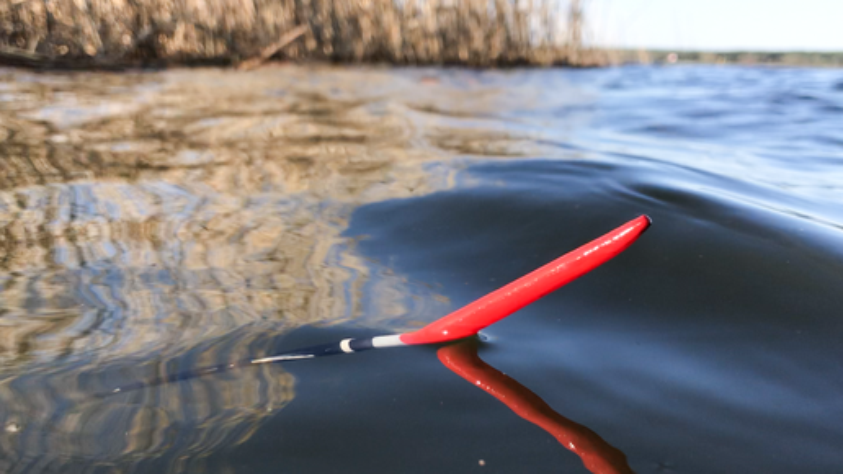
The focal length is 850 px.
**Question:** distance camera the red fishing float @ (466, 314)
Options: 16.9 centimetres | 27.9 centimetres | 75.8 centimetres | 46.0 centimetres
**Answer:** 27.9 centimetres

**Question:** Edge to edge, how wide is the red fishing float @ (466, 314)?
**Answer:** 0.8 centimetres

